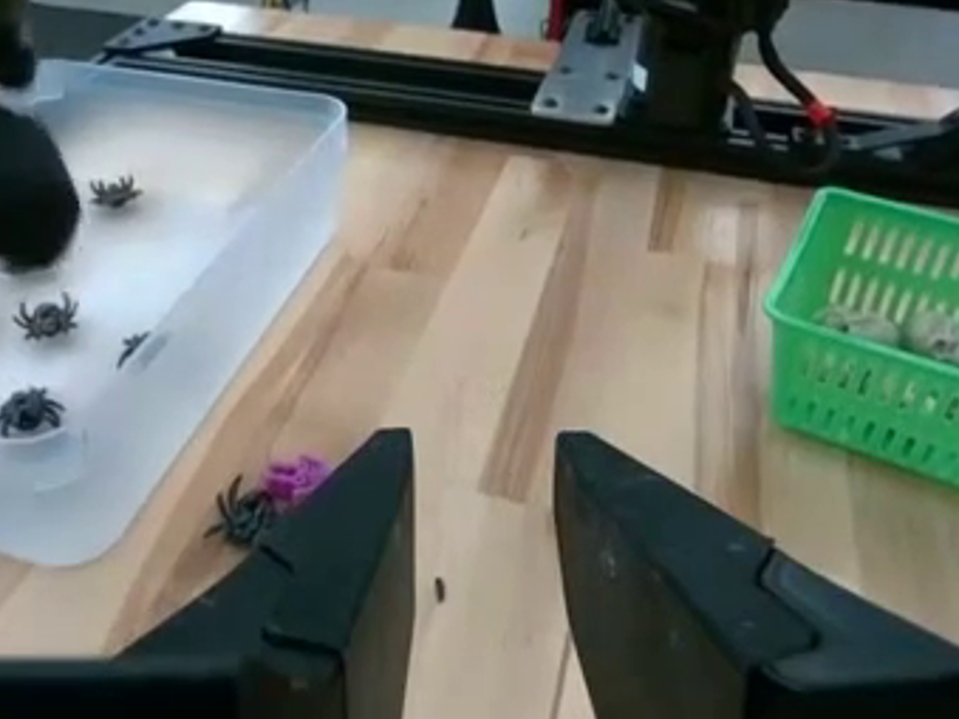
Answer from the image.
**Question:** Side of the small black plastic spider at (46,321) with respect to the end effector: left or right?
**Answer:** Left

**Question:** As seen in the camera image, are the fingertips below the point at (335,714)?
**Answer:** No

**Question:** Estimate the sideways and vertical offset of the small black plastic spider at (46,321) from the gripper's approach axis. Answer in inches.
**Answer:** Left: 6.6 inches / down: 3.3 inches

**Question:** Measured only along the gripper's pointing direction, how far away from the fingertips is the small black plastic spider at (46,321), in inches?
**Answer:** 10.9 inches

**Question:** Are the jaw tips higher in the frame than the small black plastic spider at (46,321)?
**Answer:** No

